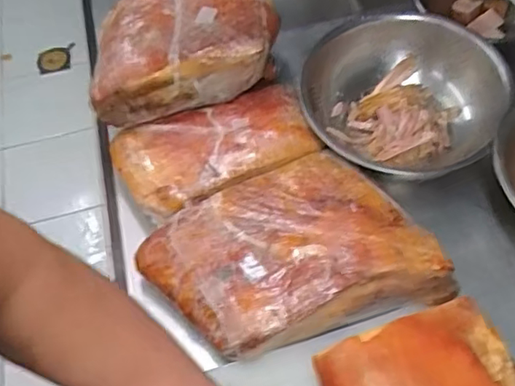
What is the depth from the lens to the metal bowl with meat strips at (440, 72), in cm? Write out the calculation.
Edges: (300, 94), (513, 94)
Physical span parallel to the image plane ≈ 26.2 cm
Span in pixels = 513 − 300 = 213 px
Focal length ≈ 560 px
Distance = focal length × physical span / span in pixels = 560 × 26.2 / 213 = 68.9 cm
